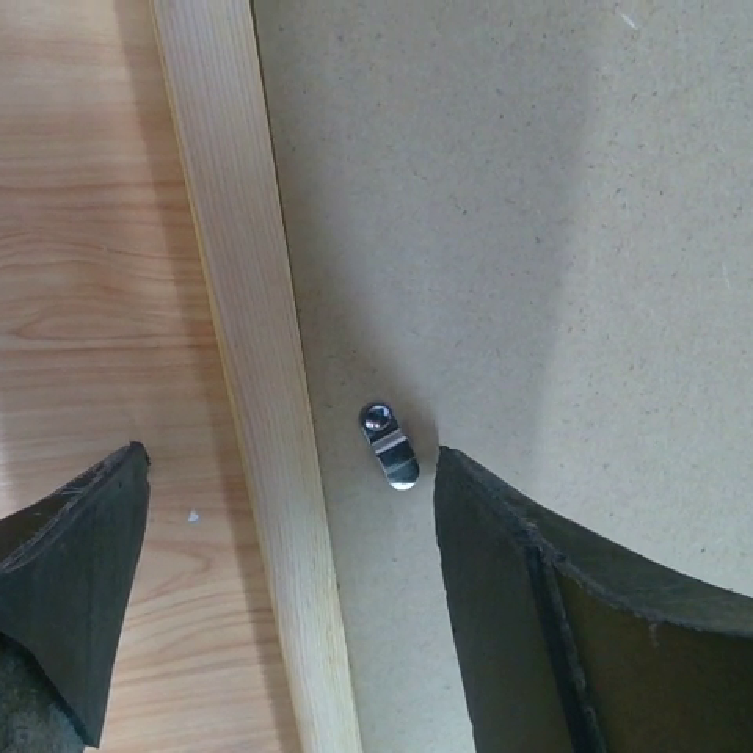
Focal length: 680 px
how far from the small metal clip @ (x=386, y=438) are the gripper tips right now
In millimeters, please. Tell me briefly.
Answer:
The small metal clip @ (x=386, y=438) is located 24 millimeters from the end effector's fingertips.
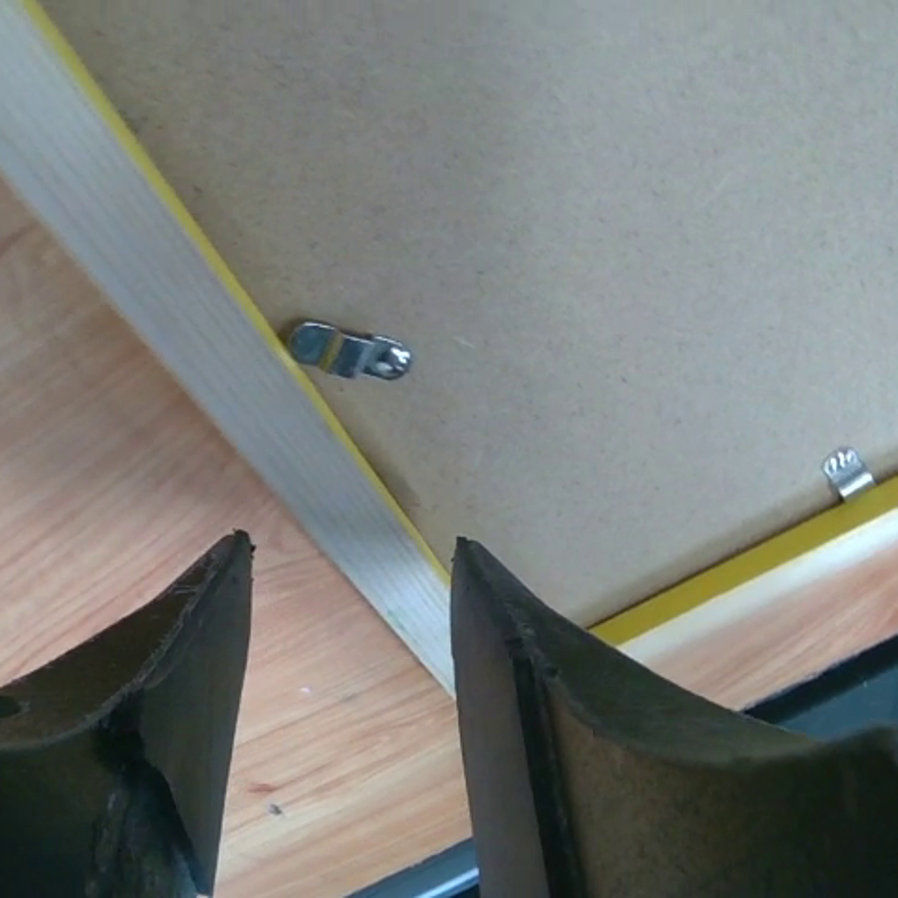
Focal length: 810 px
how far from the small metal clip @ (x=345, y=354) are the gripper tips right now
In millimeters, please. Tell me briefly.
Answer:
The small metal clip @ (x=345, y=354) is located 36 millimeters from the end effector's fingertips.
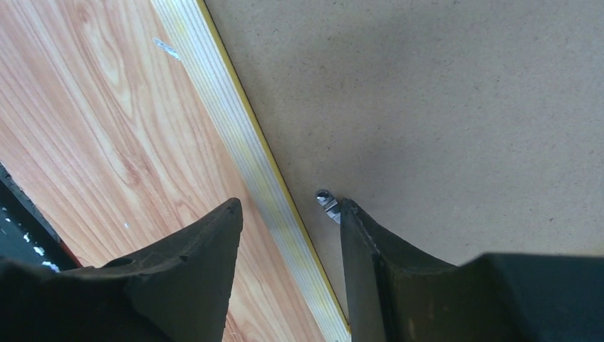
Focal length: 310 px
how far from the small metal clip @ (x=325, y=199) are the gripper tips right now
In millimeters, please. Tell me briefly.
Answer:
The small metal clip @ (x=325, y=199) is located 19 millimeters from the end effector's fingertips.
